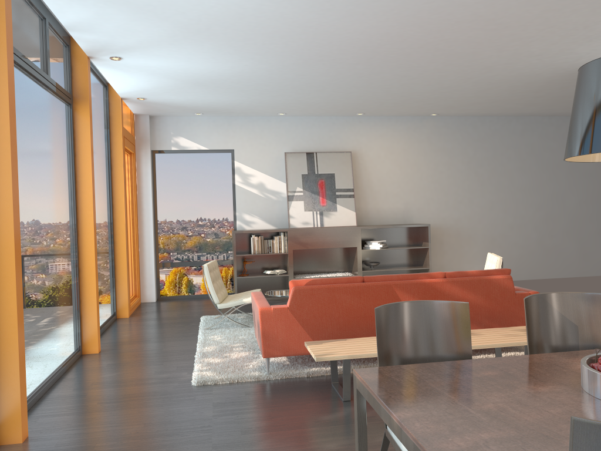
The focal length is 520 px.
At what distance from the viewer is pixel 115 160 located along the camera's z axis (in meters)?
7.41

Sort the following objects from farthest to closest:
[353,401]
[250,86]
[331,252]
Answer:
[331,252], [250,86], [353,401]

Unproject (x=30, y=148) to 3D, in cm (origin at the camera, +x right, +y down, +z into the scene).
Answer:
(-220, -59, 425)

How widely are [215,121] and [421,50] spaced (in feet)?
14.5

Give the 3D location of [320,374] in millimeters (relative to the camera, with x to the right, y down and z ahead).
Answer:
(177, 1345, 4548)

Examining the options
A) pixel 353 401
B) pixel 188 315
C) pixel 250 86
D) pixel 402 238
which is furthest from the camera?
pixel 402 238

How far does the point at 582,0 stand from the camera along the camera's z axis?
4.41 meters

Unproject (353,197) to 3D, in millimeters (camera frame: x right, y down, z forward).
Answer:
(926, -411, 9171)

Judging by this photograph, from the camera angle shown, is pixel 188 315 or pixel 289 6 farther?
pixel 188 315

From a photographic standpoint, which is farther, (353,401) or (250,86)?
(250,86)

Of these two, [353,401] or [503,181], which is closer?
[353,401]

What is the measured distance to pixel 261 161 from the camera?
30.1 ft

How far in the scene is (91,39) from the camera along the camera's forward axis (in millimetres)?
4972

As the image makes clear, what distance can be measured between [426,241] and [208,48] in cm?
533

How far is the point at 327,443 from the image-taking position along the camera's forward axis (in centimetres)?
321

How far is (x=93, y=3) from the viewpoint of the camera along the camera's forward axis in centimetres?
415

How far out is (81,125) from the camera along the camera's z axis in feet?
18.0

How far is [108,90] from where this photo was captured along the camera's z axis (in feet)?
24.2

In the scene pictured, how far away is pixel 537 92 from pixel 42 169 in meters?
6.94

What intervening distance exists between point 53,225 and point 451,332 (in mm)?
3763

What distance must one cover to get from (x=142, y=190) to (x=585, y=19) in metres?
6.72

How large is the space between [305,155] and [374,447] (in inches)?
258

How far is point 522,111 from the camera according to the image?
31.0ft
